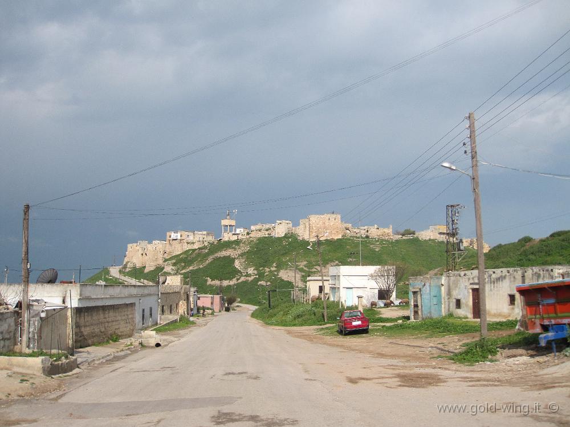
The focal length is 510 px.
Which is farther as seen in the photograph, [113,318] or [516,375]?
[113,318]

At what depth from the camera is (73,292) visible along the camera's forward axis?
2881 cm

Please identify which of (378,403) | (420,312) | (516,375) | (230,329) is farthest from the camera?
(230,329)

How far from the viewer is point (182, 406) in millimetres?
9289

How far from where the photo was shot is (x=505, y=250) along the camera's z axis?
52.0 m

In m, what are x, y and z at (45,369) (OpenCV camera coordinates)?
(-6.35, 4.12, 13.54)

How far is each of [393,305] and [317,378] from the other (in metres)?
43.2

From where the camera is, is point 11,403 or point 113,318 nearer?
point 11,403

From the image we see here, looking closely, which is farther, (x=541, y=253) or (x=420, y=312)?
(x=541, y=253)

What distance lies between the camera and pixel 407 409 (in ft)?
27.6

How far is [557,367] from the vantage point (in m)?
11.3

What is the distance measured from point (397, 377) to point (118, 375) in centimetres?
805

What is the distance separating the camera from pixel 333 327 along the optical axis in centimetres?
3672

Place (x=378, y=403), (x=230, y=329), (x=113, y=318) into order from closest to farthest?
1. (x=378, y=403)
2. (x=113, y=318)
3. (x=230, y=329)

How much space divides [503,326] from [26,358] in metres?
19.2

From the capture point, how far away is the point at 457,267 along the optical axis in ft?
150

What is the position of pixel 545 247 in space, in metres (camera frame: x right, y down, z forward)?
(21.91, 2.83, 43.03)

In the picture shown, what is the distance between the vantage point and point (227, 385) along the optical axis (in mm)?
11789

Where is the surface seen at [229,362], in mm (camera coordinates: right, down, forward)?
(-1848, 5018, 17172)

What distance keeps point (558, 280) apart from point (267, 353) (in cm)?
1169

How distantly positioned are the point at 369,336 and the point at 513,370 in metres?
16.2

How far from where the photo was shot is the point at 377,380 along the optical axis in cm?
1222

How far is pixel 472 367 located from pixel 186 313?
181 feet
